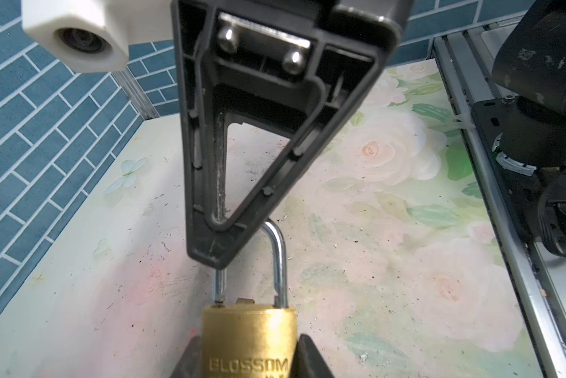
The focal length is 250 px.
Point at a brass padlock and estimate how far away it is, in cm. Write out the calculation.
Pixel: (249, 332)
Endpoints: (206, 308), (293, 308)
Span in pixels = 293 − 206 = 87 px
Physical span ≈ 3.2 cm
Depth = focal length × physical span / span in pixels = 250 × 3.2 / 87 = 9.2 cm
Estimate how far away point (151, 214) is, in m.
0.47
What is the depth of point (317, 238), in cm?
31.9
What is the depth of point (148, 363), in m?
0.30
